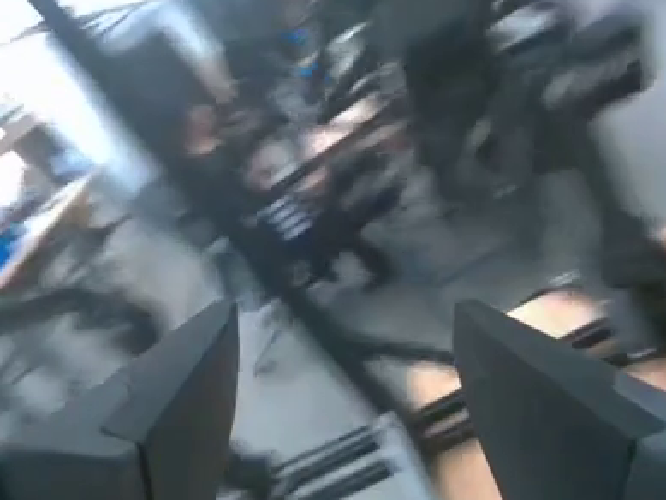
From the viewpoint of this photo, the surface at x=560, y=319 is 33.7in away.
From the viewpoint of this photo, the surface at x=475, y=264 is 94.8in away.
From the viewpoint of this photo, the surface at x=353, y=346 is 28.1in away.
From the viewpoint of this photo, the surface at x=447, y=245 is 101.7in away.
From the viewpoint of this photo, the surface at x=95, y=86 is 20.7in away.
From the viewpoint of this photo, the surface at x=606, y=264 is 26.0in away.
